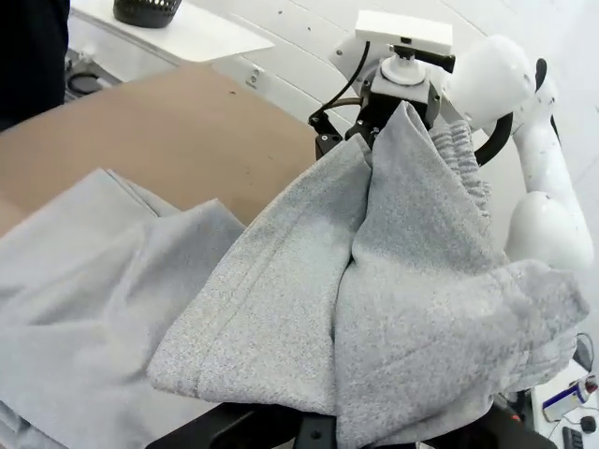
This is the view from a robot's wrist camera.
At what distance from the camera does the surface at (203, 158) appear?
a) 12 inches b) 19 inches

b)

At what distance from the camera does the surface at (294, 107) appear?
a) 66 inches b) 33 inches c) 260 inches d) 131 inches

a)

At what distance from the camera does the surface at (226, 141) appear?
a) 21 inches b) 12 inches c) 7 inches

a)

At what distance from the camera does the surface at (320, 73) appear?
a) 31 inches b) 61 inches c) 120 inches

b)

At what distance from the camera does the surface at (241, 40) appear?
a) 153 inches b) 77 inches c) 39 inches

c)

